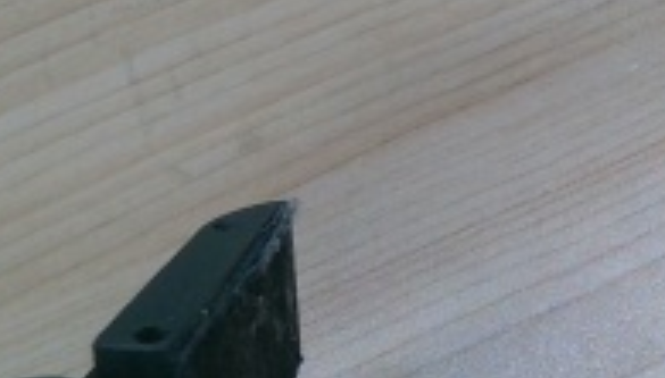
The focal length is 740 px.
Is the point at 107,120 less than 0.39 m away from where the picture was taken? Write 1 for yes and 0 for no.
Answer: 1
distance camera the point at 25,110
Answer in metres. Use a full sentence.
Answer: The point at 25,110 is at a depth of 0.187 m.
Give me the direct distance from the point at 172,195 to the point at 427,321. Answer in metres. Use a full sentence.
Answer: The vector from the point at 172,195 to the point at 427,321 has a length of 0.063 m.
